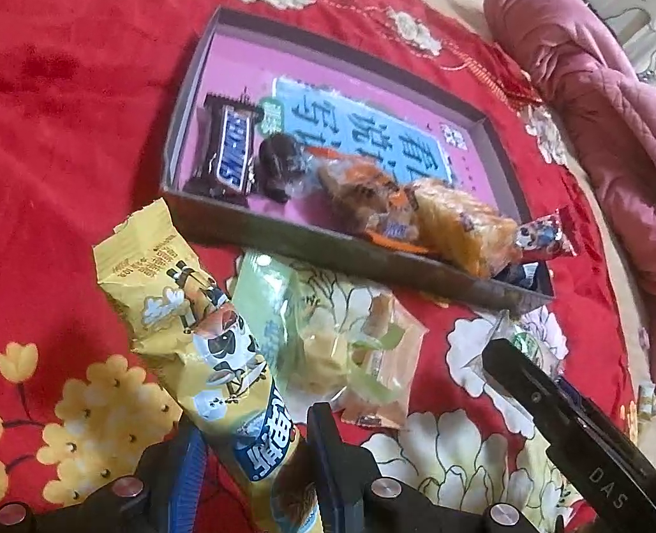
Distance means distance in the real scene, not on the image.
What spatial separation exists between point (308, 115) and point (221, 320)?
233 mm

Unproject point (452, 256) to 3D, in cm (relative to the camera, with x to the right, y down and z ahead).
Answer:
(7.8, -0.8, 23.7)

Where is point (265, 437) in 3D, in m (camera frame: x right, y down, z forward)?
(-0.015, 0.044, 0.094)

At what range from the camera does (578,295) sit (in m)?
0.384

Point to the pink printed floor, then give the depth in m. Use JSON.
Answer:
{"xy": [249, 64], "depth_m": 0.291}

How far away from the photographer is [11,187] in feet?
0.486

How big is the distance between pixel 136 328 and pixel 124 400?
7.4 cm

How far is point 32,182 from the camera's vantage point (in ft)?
0.513

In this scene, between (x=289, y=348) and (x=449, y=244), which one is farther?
(x=449, y=244)

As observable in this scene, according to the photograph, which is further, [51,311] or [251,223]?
[251,223]

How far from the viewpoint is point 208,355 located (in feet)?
0.301

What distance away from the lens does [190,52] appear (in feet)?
0.871

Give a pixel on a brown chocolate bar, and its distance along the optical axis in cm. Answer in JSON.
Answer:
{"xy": [229, 152], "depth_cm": 21.3}

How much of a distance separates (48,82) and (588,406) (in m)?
0.400

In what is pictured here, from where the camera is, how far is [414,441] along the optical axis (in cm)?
19.9

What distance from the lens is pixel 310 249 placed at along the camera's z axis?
0.690 ft

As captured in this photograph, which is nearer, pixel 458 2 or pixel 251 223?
pixel 251 223

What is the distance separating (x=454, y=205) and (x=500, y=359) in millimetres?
104

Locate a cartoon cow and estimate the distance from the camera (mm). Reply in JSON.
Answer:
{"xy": [207, 353], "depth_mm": 92}

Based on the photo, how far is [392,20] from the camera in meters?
0.464
